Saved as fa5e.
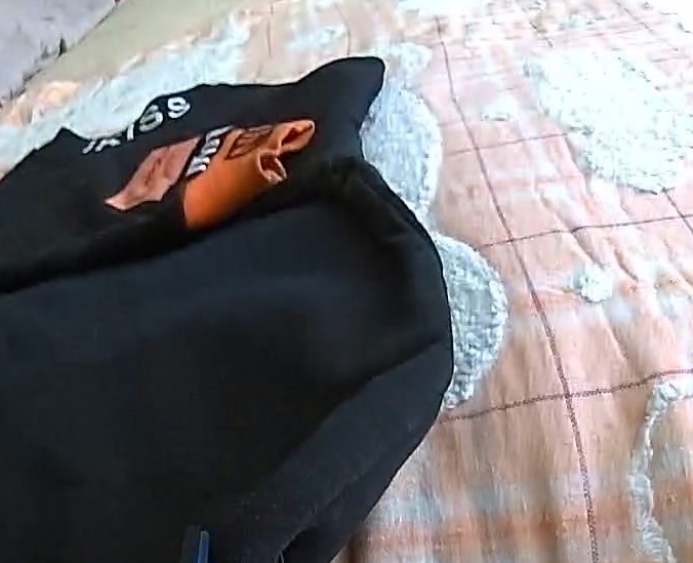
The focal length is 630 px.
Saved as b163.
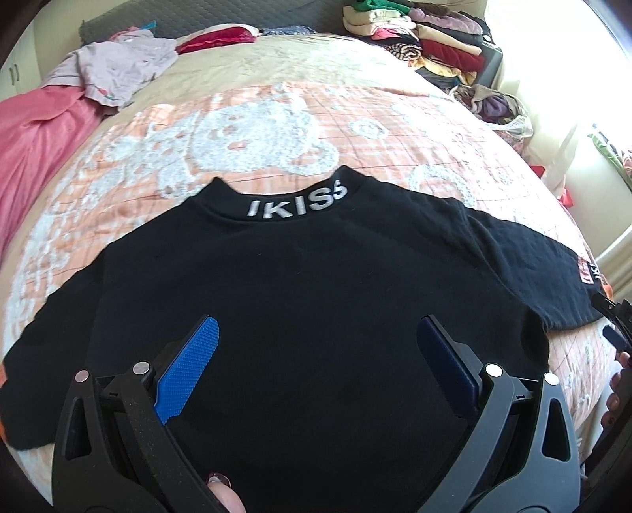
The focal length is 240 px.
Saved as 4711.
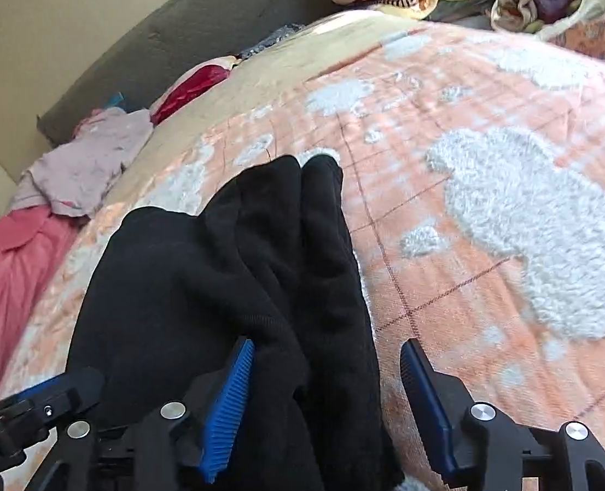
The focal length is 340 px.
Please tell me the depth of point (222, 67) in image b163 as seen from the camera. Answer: 55.8 centimetres
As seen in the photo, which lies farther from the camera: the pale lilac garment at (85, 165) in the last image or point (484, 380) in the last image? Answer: The pale lilac garment at (85, 165) in the last image
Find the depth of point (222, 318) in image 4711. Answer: 12.8 centimetres
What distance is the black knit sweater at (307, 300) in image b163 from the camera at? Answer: 16.5 centimetres
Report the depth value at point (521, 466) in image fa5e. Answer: 17.9 centimetres
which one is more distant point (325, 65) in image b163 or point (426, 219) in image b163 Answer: Point (325, 65) in image b163
